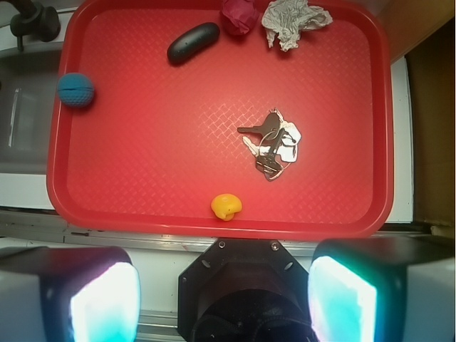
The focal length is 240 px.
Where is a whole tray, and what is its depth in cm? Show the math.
Pixel: (213, 143)
Edges: (53, 120), (392, 120)
Apparent size = 392 − 53 = 339 px
Actual size ≈ 41.5 cm
Distance from the camera = focal length × actual size ÷ apparent size = 240 × 41.5 ÷ 339 = 29.4 cm
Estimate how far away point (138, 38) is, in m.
0.295
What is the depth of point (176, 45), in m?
0.276
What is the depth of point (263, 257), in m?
0.255
